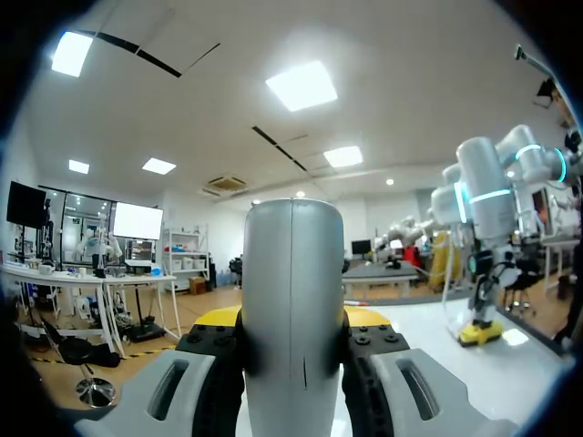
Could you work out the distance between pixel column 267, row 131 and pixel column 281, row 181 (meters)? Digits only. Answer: 1.92
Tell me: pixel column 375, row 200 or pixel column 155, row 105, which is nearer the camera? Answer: pixel column 155, row 105
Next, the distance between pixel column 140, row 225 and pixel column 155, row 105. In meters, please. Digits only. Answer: 1.45
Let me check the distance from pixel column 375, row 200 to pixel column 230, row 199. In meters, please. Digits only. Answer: 4.00
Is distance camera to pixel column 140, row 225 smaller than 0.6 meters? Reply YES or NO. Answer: NO
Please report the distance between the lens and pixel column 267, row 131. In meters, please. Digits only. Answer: 2.49
